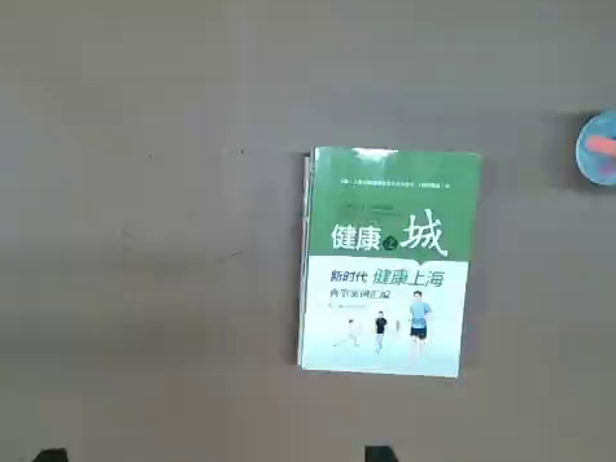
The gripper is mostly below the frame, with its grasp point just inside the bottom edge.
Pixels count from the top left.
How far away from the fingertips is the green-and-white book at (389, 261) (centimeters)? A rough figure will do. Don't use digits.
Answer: forty-two centimetres
